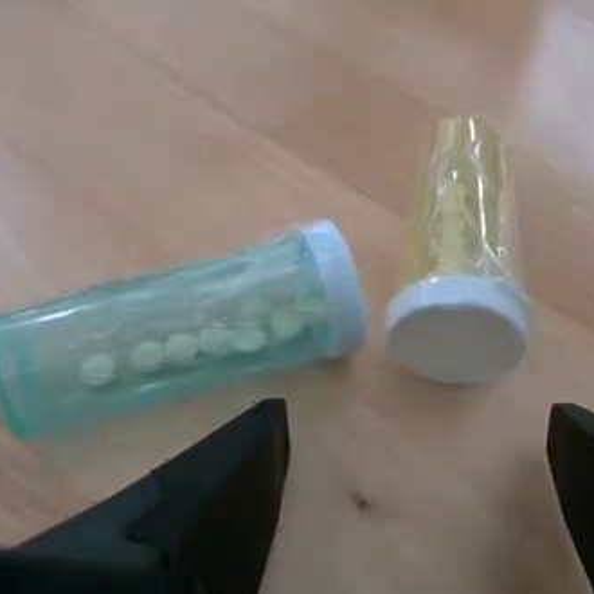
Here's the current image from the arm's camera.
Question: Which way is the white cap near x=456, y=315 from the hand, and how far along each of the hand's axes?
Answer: right: 0.4 cm / up: 2.1 cm / forward: 0.0 cm

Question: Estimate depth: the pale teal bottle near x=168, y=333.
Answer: 9.5 cm

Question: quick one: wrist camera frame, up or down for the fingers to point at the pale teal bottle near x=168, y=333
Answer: up

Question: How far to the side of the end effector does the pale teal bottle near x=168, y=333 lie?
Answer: left: 4.3 cm

